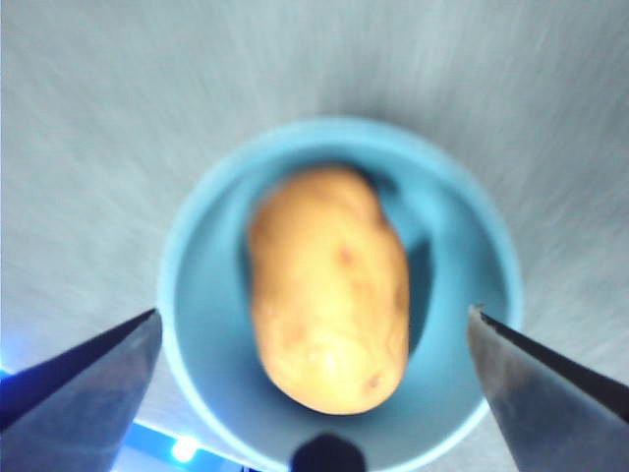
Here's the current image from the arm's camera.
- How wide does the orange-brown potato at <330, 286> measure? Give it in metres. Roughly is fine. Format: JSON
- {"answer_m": 0.06}
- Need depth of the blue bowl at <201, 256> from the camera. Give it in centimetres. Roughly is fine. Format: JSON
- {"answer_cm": 17}
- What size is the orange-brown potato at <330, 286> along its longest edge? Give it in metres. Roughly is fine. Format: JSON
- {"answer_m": 0.09}
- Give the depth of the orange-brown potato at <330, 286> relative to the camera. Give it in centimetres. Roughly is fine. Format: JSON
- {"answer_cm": 14}
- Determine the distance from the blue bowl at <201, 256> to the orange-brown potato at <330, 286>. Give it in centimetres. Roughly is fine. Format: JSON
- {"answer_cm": 6}
